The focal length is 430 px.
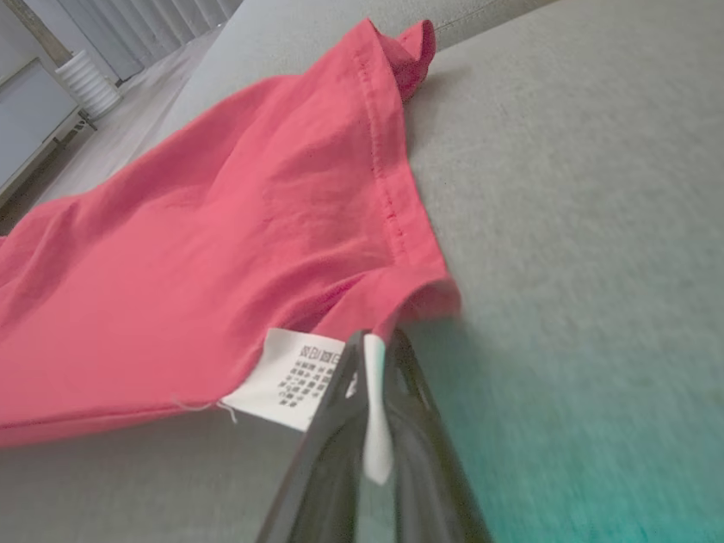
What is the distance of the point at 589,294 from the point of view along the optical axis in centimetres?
11.8

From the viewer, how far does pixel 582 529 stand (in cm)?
8.4

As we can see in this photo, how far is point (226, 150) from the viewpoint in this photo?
26.3 cm

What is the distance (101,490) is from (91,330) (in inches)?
2.73

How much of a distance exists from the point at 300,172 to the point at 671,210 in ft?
0.458

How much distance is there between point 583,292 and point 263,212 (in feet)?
0.410

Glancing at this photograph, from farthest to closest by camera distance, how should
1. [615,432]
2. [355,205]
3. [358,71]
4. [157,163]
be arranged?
[157,163], [358,71], [355,205], [615,432]

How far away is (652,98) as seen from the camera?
0.159 metres

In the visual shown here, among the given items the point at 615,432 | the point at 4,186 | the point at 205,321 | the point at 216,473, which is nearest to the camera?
the point at 615,432

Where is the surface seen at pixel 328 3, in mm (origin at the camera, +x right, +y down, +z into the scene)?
(-43, -346, 576)

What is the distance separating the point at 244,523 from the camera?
120 mm

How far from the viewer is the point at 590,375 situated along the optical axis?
10.4 centimetres

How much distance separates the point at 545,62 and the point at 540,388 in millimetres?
174

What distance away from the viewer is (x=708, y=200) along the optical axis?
121 mm

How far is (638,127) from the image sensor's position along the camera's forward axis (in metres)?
0.152

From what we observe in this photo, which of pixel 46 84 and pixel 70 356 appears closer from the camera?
pixel 70 356

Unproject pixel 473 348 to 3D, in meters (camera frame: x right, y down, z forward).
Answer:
(0.033, 0.023, 0.122)

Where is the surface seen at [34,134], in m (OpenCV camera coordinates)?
(-1.835, -0.767, 2.443)

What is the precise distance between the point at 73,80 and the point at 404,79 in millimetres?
3528

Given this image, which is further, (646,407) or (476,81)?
(476,81)

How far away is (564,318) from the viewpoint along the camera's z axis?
11.6 centimetres
